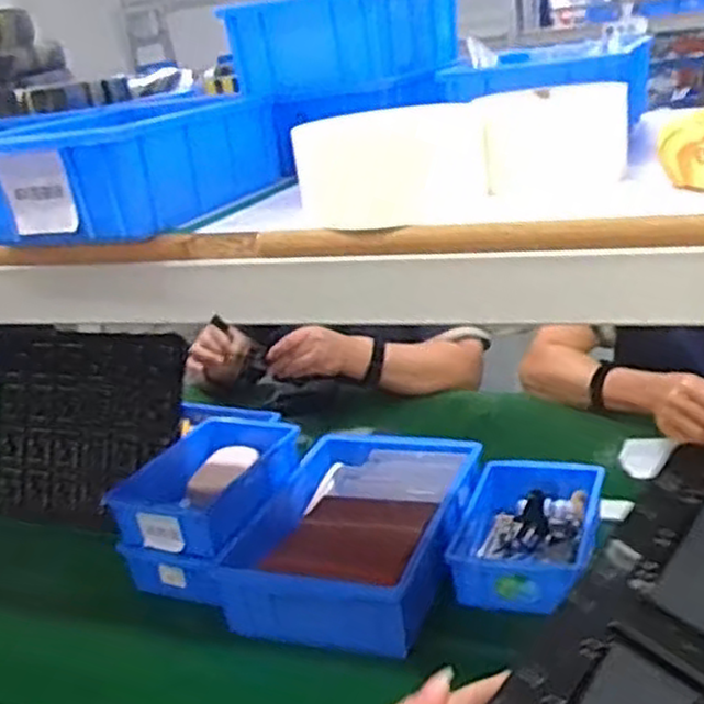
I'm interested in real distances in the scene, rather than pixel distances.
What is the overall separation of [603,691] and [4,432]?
96.0 centimetres

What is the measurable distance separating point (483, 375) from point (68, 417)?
2.231 ft

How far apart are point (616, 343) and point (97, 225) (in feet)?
3.240

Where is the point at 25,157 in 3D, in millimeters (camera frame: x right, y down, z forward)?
(-190, -112, 516)

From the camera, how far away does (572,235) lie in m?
0.429

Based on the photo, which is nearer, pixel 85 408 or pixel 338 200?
pixel 338 200

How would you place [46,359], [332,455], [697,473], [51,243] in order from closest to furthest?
[697,473]
[51,243]
[332,455]
[46,359]

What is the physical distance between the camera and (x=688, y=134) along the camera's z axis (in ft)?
1.467

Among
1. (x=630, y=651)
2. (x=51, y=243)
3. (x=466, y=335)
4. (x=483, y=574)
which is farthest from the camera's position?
(x=466, y=335)

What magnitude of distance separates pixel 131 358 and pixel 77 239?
1.955 ft

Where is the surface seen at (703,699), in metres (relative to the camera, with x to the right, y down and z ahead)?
(0.163, 0.161, 0.373)

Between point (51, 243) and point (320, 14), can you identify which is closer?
point (51, 243)

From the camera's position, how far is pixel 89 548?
101.0 centimetres

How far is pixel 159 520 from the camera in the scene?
0.894 metres

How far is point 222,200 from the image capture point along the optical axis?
58.6 cm

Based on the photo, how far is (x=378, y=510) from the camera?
88.4 centimetres

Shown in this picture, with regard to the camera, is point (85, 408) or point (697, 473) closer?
point (697, 473)

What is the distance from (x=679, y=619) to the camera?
1.329 ft

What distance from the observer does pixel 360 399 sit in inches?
52.96

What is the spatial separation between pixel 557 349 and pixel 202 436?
1.754ft

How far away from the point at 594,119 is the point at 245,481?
0.572m

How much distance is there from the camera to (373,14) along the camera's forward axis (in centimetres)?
61.6

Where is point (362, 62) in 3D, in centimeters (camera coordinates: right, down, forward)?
(0.9, -20.8, 62.9)
